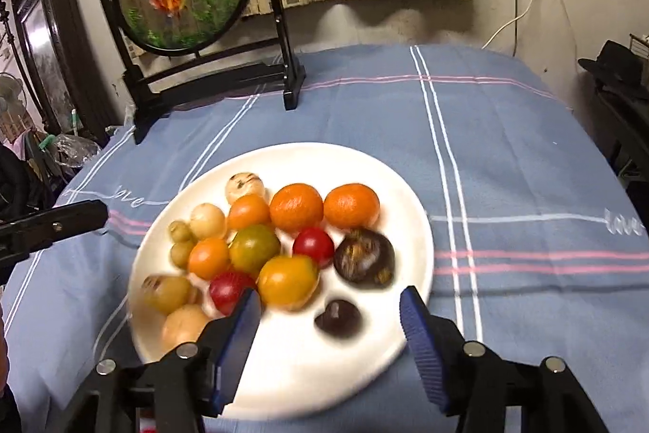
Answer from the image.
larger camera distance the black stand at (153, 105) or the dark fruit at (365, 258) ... black stand
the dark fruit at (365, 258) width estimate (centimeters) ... 4.3
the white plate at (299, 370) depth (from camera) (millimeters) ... 175
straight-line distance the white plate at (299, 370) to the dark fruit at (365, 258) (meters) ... 0.088
